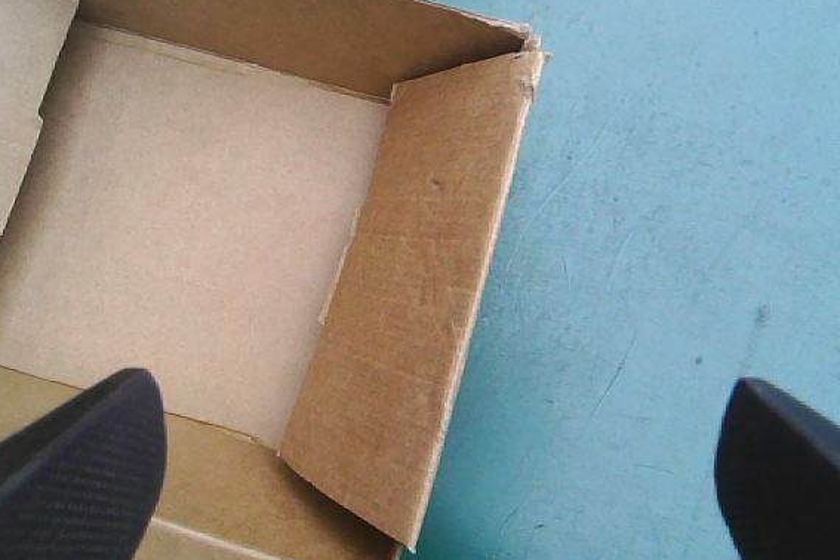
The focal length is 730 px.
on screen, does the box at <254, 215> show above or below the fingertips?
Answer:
In the camera image, the box at <254, 215> is above the fingertips.
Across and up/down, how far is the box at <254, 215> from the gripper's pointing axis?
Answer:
The in-plane displacement from the gripper axis to the box at <254, 215> amounts to 8.9 centimetres to the left and 4.4 centimetres down.
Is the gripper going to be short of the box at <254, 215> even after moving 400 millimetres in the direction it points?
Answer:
No.
